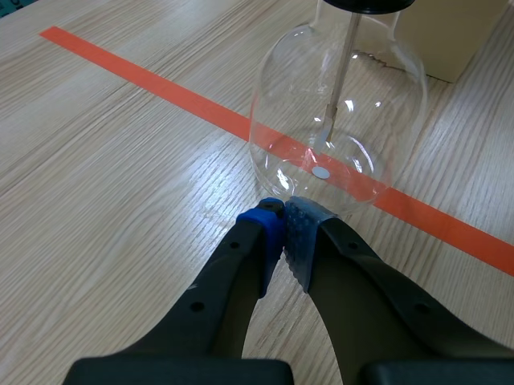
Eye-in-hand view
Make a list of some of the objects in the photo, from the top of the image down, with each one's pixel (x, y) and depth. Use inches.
1. cardboard box: [446, 34], 9.6 in
2. clear glass flask: [394, 128], 9.4 in
3. orange tape strip: [492, 251], 7.3 in

